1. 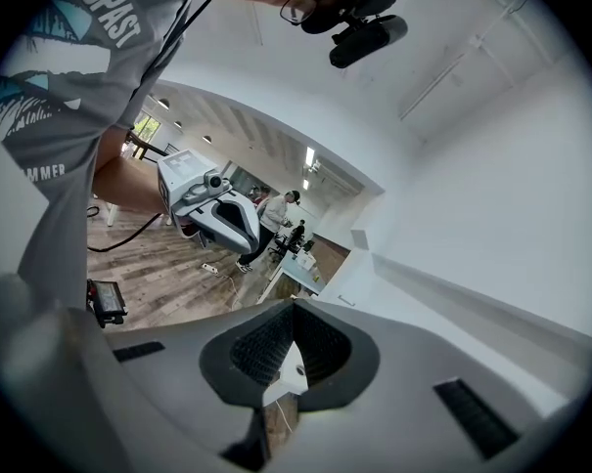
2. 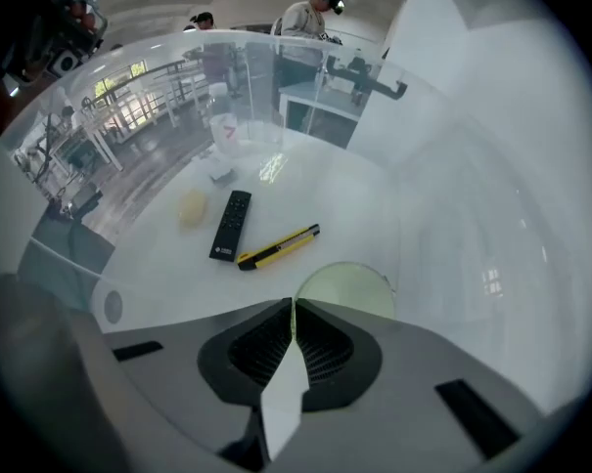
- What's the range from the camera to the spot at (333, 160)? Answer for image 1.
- ~1.53 metres
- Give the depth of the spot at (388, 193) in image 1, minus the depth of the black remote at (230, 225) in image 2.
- 1.08 metres
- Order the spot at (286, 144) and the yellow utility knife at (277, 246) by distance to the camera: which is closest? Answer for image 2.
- The yellow utility knife at (277, 246)
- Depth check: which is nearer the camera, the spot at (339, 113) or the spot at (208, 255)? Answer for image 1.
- The spot at (339, 113)
